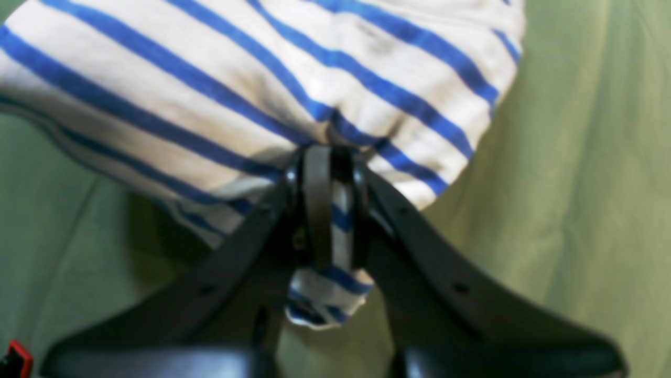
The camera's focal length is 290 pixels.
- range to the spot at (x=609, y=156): 14.8 centimetres
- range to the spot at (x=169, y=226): 14.6 centimetres
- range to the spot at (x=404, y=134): 12.2 centimetres
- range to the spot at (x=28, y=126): 15.4 centimetres
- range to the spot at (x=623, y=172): 14.7 centimetres
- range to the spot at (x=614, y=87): 15.5 centimetres
